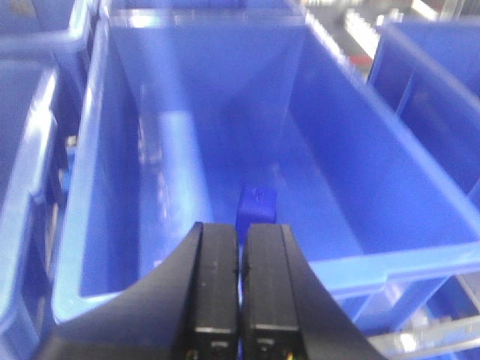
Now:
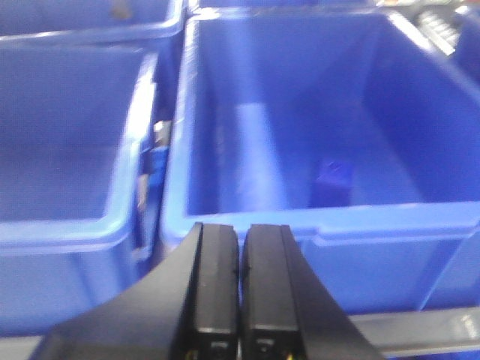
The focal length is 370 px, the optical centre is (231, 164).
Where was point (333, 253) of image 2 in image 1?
hidden
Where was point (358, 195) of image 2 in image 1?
[285, 214]
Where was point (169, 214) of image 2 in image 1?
[60, 296]
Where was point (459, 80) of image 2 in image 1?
[377, 103]
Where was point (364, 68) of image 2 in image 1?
[289, 77]
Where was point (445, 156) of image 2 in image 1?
[365, 177]
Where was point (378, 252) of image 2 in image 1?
hidden
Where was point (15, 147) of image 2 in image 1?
out of view
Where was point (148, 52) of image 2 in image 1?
[46, 67]
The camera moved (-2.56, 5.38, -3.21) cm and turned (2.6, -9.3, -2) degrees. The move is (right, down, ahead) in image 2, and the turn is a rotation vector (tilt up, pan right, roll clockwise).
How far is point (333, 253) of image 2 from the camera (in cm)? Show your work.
In image 1: hidden, so can't triangulate
Depth: about 30.1 cm
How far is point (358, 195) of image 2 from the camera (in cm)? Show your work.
In image 1: (285, 214)
Lens distortion: small
Corrected for the turn = (285, 214) rotated by (-2.6, 9.3, 2) degrees = (347, 237)
Shift in y = 237 - 195 = 42 px
Pixels from centre = 237 - 164 = 73 px
Depth = (focal length * move down - pixels from centre * move ahead) / shift = (370 * 5.38 - 73 * (-3.21)) / 42 = (1990.6 - (-234.33)) / 42 = 2224.93 / 42 = 53.0 cm
